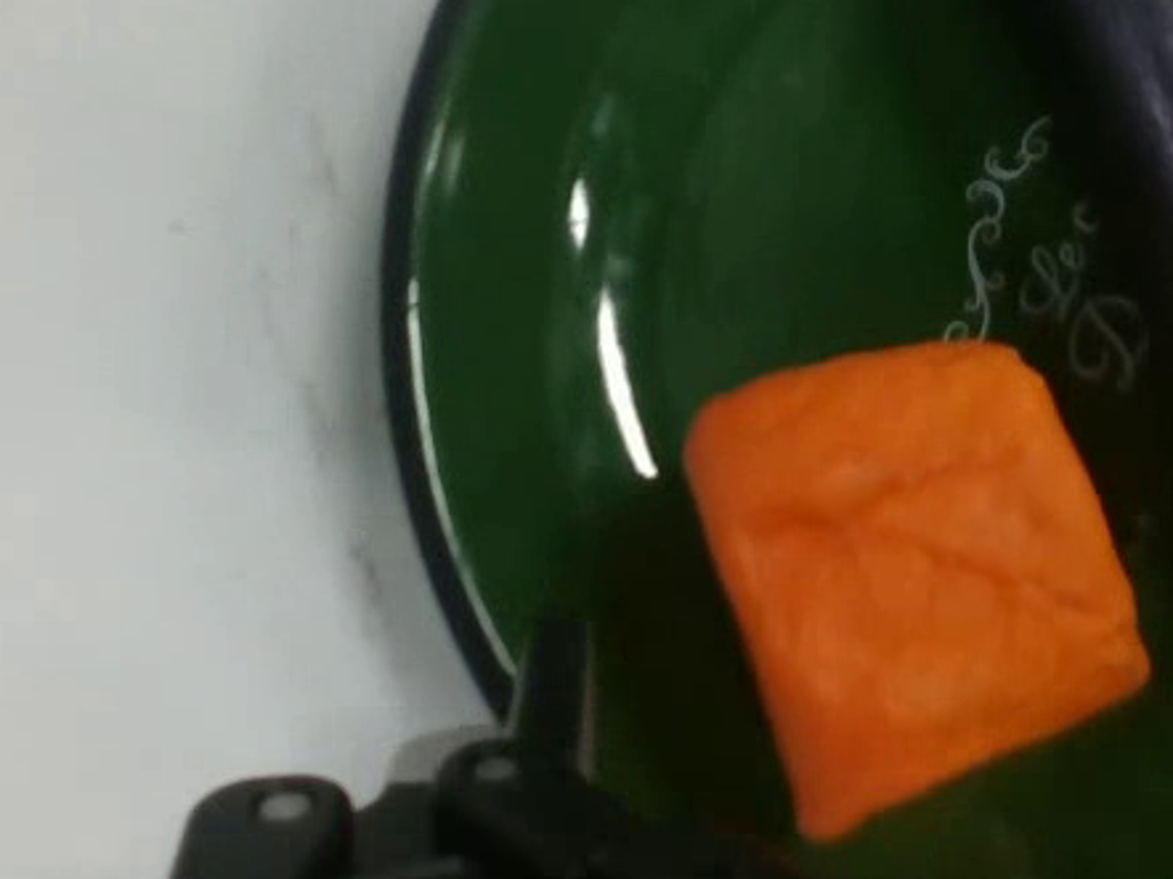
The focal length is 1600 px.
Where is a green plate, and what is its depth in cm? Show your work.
Pixel: (728, 139)
Edges: (418, 517), (1132, 276)
Size in pixels = √((1132 - 418)² + (517 - 276)²) = 754 px
Actual size ≈ 10.7 cm
Depth = focal length · actual size / size in pixels = 1600 · 10.7 / 754 = 22.7 cm
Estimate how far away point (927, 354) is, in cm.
21.3
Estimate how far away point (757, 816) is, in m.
0.231
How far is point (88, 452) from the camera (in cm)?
24.9
